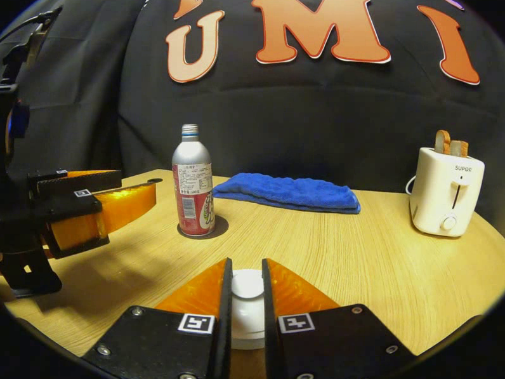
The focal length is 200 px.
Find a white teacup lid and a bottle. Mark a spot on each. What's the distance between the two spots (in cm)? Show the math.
White teacup lid: at (247, 294), depth ≈ 10.2 cm
Bottle: at (193, 184), depth ≈ 30.5 cm
Difference in the image plane ≈ 10.3 cm
Depth difference = 30.5 - 10.2 = 20.3 cm
Total distance = √(difference in the image plane² + depth difference²) = √(10.3² + 20.3²) = 22.8 cm
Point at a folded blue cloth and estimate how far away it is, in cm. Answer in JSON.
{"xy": [287, 192], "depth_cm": 48.8}
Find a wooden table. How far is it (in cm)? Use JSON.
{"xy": [344, 257], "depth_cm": 25.6}
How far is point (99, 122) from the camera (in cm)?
74.1
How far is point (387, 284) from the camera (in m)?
0.173
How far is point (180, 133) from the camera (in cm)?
73.0
